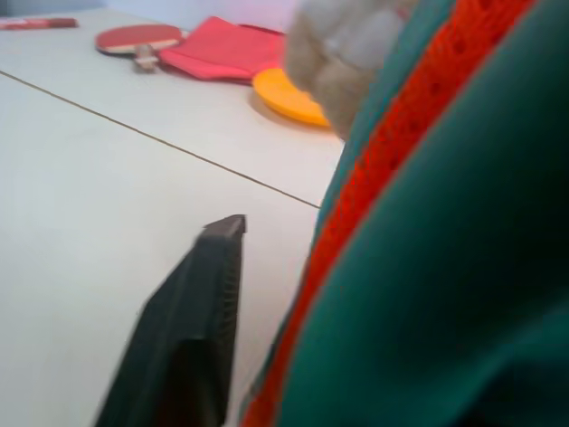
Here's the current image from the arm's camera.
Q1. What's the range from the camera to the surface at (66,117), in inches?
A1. 13.2

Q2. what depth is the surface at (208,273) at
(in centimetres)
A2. 6.7

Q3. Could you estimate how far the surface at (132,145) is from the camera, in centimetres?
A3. 30.5

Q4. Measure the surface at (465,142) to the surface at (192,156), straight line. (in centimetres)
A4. 27.1

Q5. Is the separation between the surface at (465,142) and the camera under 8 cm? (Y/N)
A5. Y

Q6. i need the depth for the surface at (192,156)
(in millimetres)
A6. 297

